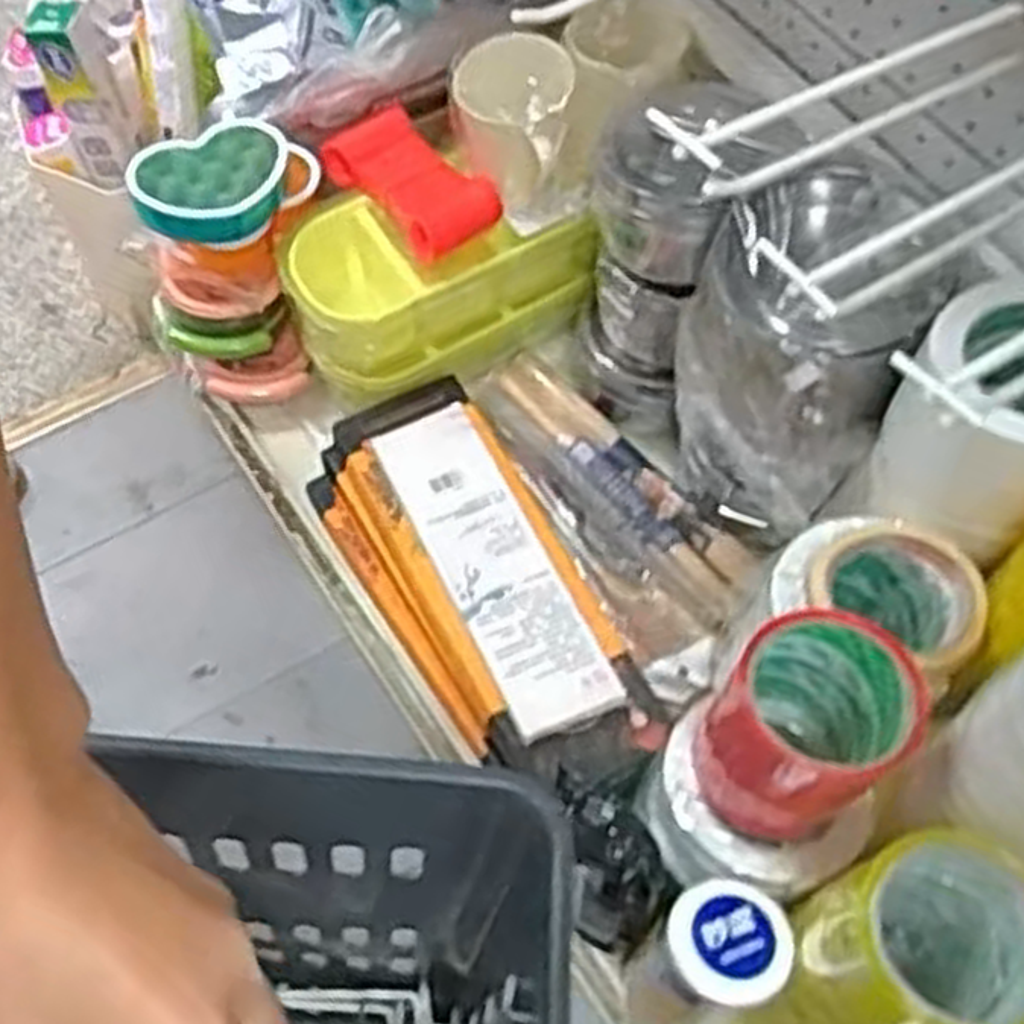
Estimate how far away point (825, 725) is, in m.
0.61
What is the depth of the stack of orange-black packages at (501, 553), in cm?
88.8
